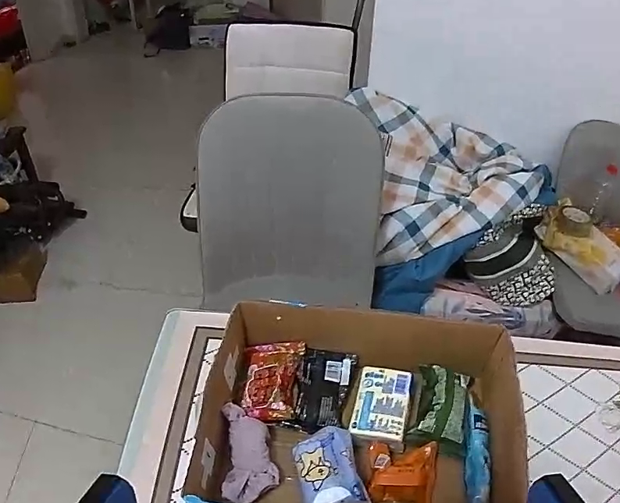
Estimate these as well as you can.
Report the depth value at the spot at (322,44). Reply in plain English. The spot at (322,44) sits about 1.35 m away.
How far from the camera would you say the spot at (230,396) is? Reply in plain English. About 0.55 m from the camera.
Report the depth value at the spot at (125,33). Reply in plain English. Close to 4.06 m.
